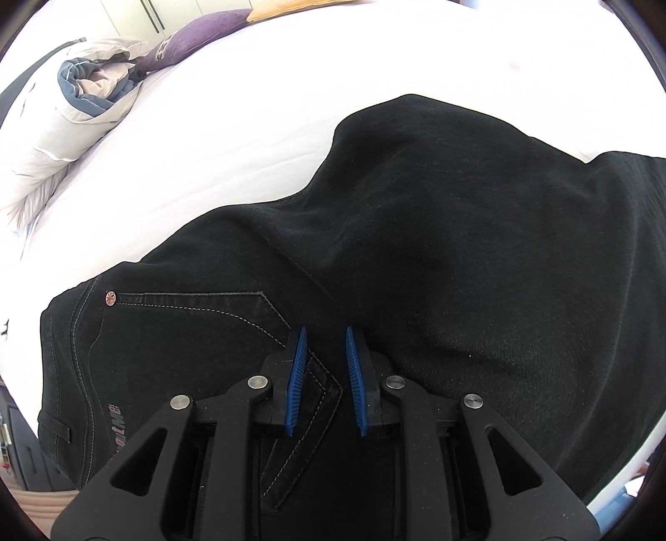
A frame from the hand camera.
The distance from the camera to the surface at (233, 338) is 4.9 in.
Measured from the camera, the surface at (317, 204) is 5.9 in away.
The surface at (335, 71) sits 9.4 in from the camera.
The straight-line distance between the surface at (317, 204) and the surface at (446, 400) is 4.8 in.
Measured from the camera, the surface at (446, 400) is 2.7 in away.
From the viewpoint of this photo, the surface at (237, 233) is 6.0 in away.
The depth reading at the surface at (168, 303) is 5.3 in.
